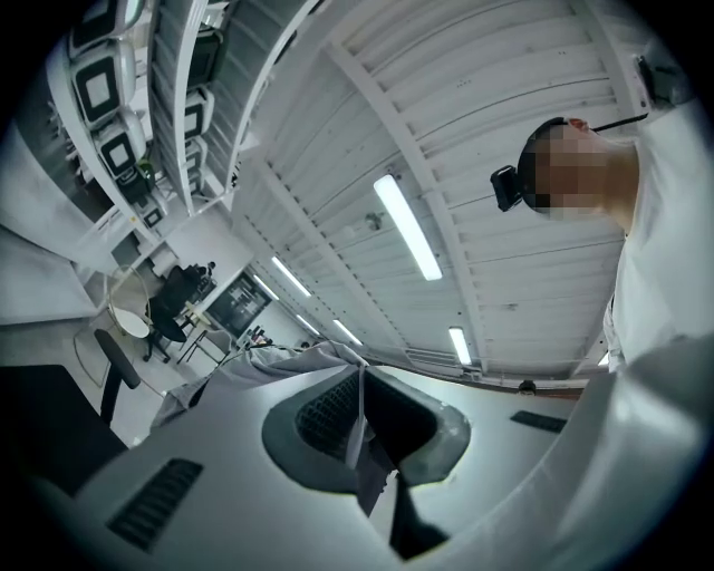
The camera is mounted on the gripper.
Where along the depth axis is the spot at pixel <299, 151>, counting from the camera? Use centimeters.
Around 179.9 centimeters.

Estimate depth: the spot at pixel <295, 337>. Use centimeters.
About 443.2 centimeters from the camera.

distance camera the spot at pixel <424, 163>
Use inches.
Around 49.3 inches.

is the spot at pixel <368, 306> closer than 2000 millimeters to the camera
No

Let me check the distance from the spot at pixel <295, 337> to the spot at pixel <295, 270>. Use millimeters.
About 1867 millimeters apart.

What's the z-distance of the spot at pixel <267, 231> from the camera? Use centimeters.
It's about 359.3 centimeters away.

